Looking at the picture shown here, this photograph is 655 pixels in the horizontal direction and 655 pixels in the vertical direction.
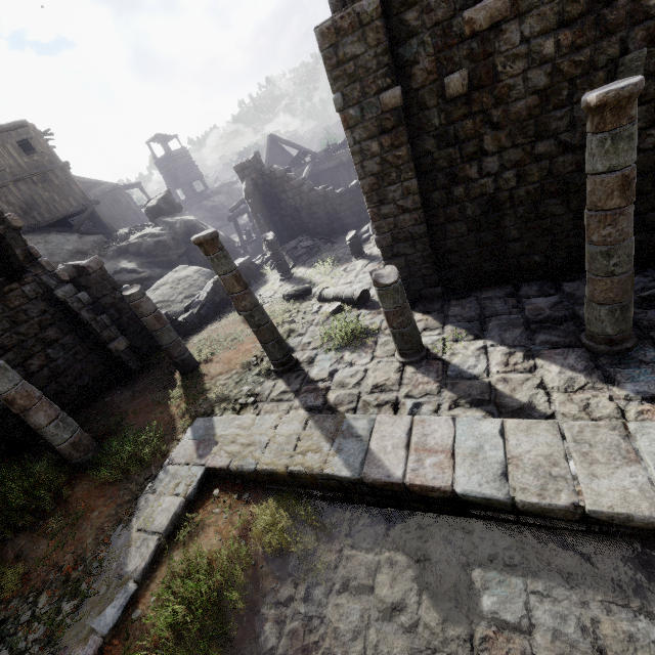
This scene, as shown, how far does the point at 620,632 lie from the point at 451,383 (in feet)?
12.1

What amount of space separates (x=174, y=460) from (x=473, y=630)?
20.0 ft

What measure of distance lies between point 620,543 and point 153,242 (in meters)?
24.3

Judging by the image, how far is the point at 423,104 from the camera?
686cm

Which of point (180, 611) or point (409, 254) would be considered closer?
point (180, 611)

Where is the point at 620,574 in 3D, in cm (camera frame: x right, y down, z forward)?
(317, 267, 354)

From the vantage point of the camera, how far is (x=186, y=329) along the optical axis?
534 inches

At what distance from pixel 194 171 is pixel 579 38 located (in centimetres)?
4880

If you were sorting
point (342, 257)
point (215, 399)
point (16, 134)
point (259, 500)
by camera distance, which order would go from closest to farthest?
point (259, 500) → point (215, 399) → point (342, 257) → point (16, 134)

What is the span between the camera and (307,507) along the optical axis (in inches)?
214

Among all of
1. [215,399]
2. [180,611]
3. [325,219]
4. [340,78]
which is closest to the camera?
[180,611]

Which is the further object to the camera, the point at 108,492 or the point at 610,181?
the point at 108,492

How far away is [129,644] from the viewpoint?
4531 millimetres

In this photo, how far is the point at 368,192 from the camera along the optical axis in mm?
7949

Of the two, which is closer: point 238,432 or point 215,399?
point 238,432

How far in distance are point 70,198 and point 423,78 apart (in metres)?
27.2

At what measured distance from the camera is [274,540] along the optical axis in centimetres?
521

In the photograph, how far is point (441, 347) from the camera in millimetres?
7309

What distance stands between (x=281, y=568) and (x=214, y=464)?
238 cm

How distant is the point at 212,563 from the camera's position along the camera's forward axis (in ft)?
17.0

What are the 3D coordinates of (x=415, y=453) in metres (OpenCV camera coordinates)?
(1.32, 1.91, 4.96)

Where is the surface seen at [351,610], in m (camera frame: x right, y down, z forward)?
(0.30, 3.59, 4.15)

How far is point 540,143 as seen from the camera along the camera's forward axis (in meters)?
6.66
